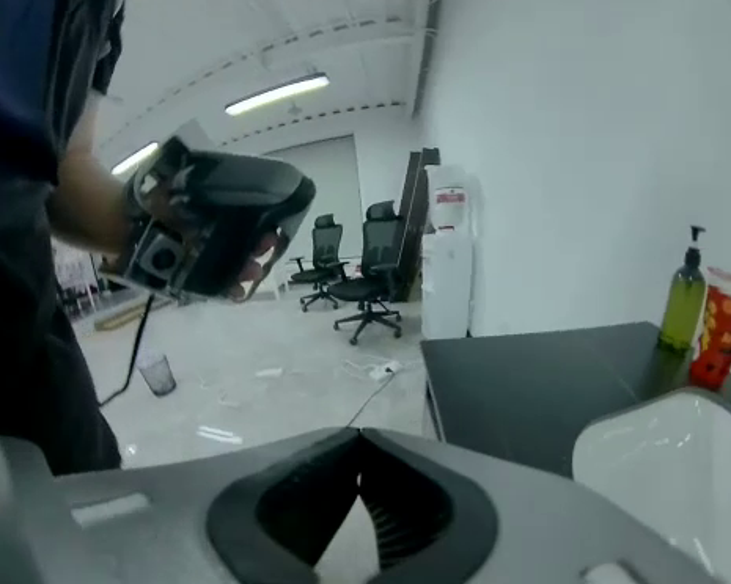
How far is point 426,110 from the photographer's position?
2.334m

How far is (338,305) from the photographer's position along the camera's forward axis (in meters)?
2.699

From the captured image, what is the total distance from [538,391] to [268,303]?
313.6 cm

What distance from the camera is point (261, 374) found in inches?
59.28

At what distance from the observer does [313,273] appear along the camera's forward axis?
2.600 metres

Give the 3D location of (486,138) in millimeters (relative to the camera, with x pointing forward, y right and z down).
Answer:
(1056, 626, -811)

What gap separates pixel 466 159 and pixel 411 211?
916mm

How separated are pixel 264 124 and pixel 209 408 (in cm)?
374.8

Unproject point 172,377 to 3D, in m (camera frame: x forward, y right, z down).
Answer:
(1.378, -1.422, 0.603)

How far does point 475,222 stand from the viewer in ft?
4.539

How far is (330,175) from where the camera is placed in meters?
3.463

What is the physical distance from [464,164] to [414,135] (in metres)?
2.120

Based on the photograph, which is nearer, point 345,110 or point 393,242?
point 393,242

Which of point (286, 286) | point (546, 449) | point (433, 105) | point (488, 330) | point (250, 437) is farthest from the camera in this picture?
point (286, 286)

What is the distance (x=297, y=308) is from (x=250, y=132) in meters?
2.920

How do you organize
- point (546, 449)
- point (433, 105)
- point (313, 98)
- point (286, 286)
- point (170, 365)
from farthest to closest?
point (286, 286)
point (313, 98)
point (433, 105)
point (170, 365)
point (546, 449)

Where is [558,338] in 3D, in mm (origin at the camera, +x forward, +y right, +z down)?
(291, 289, 64)

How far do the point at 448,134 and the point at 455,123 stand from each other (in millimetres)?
198

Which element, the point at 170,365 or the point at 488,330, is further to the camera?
the point at 170,365

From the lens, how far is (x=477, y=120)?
112.1 centimetres

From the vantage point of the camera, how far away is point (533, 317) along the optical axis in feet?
2.605

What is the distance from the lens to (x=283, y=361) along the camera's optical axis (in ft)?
5.378

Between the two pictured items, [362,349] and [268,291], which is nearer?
[362,349]
